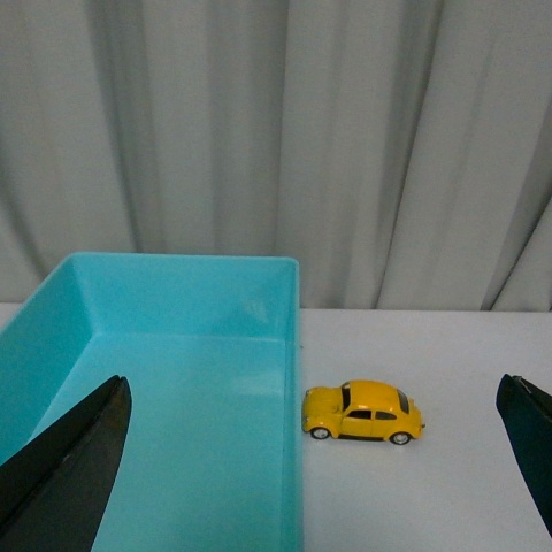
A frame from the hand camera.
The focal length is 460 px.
To line the gripper up with the whole yellow beetle toy at pixel (362,413), it should move 72 mm right and 218 mm down.
Counting only the direction the gripper points, the teal bin at pixel (181,262) is ahead of the jaw tips by 340 mm.
Relative to the end effector, the teal bin at pixel (181,262) falls on the left.
